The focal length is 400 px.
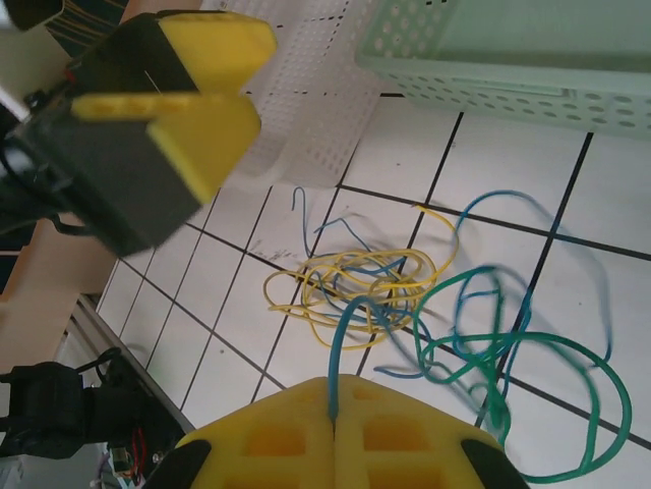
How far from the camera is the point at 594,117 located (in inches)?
9.76

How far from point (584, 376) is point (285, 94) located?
1.378ft

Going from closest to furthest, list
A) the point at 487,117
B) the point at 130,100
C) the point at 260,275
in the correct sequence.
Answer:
the point at 130,100 → the point at 487,117 → the point at 260,275

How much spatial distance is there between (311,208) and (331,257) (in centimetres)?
6.8

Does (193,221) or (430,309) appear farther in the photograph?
(193,221)

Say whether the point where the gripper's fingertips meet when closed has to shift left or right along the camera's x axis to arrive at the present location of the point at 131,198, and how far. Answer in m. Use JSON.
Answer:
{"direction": "left", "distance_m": 0.073}

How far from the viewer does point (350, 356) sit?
1.122 feet

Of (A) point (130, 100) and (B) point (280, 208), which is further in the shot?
(B) point (280, 208)

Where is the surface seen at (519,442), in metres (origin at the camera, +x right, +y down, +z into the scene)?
(0.122, 0.122, 0.250)

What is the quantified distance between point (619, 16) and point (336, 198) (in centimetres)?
25.5

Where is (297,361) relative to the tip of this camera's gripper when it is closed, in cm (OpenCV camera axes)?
(-2.8, 7.0, 28.2)

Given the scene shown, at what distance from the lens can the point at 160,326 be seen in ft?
1.756

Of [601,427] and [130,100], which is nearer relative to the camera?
[130,100]

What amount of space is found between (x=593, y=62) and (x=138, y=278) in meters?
0.600

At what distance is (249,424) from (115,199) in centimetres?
11.0

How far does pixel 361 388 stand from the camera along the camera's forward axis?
82 millimetres

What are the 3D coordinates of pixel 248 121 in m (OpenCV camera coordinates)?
(-0.029, -0.047, 0.150)

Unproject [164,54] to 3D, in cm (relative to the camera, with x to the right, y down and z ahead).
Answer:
(-8.3, -9.9, 20.4)

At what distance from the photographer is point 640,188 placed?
246mm

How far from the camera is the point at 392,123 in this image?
1.249 ft

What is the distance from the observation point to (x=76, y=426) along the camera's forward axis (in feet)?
1.354

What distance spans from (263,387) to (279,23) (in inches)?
17.78

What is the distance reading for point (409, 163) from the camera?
35.8cm

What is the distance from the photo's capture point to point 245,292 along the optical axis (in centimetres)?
44.6

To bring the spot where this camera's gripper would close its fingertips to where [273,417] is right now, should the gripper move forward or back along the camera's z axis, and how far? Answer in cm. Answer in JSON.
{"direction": "back", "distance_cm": 2.1}

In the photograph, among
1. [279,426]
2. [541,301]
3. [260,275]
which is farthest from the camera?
[260,275]

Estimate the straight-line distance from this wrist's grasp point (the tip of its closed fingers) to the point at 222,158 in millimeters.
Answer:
95
